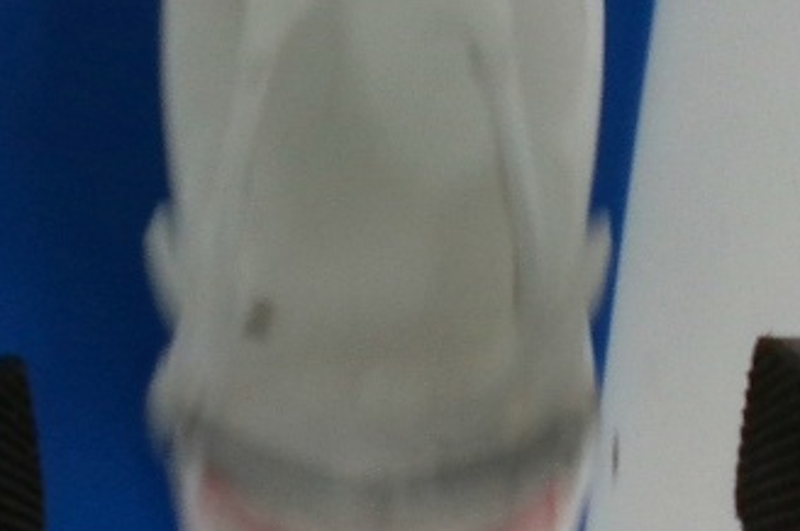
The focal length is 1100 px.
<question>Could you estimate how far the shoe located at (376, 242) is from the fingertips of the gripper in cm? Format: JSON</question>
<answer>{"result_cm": 3.0}</answer>
